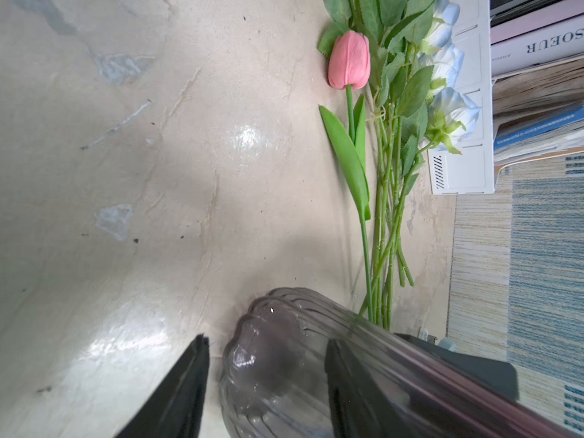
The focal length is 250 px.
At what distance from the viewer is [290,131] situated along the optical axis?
0.197 meters

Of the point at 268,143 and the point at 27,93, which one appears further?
the point at 268,143

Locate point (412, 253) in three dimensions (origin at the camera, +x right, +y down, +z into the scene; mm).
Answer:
(196, 52, 426)

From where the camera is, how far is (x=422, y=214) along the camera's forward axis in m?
0.460

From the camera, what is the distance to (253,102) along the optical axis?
0.554 ft

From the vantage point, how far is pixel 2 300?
84mm

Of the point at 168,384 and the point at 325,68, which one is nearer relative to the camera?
the point at 168,384

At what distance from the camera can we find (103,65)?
104mm

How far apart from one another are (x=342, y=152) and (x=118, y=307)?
0.659 ft

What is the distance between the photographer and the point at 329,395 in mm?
94

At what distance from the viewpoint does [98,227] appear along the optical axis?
0.346 feet

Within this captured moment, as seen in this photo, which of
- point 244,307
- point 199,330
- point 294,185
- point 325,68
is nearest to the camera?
point 199,330

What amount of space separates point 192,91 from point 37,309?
0.401 feet

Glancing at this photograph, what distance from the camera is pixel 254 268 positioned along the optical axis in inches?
6.91

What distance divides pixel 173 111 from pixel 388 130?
10.16 inches

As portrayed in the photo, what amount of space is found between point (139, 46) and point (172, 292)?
121 millimetres

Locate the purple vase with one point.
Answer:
(272, 379)

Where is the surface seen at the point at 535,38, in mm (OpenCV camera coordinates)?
(334, -233, 365)
